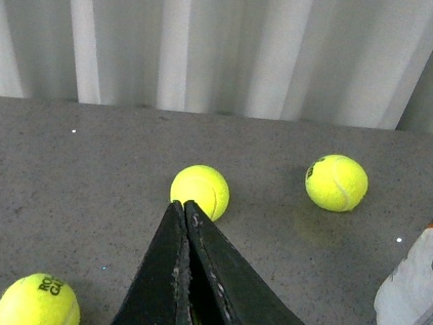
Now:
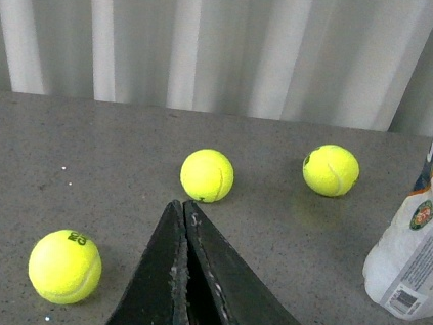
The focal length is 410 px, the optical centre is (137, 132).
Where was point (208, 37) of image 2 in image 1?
[199, 33]
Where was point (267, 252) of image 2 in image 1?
[267, 283]
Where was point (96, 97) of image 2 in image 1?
[80, 99]
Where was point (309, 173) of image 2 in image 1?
[313, 187]
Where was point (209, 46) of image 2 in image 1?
[201, 43]
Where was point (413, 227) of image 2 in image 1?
out of view
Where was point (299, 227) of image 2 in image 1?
[302, 250]
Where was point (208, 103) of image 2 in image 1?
[201, 102]
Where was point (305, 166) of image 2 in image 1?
[308, 179]
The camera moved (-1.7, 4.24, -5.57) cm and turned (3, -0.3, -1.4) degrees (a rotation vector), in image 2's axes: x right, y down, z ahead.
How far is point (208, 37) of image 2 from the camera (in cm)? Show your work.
Match in image 1: (199, 33)
Lens distortion: small
Without the rotation = (199, 33) rotated by (-3, 0.3, 1.4) degrees = (203, 57)
Shift in y = 57 - 37 = 20 px
Pixels from centre = 57 - 132 = -75 px
Depth = (focal length * move down - pixels from centre * move ahead) / shift = (410 * 4.24 - (-75) * (-5.57)) / 20 = (1738.4 - 417.75) / 20 = 1320.65 / 20 = 66.0 cm
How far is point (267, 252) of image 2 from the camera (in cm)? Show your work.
Match in image 1: (267, 283)
Lens distortion: small
Without the rotation = (267, 283) rotated by (-3, 0.3, 1.4) degrees = (268, 311)
Shift in y = 311 - 252 = 59 px
Pixels from centre = 311 - 132 = 179 px
Depth = (focal length * move down - pixels from centre * move ahead) / shift = (410 * 4.24 - 179 * (-5.57)) / 59 = (1738.4 - (-997.03)) / 59 = 2735.43 / 59 = 46.4 cm
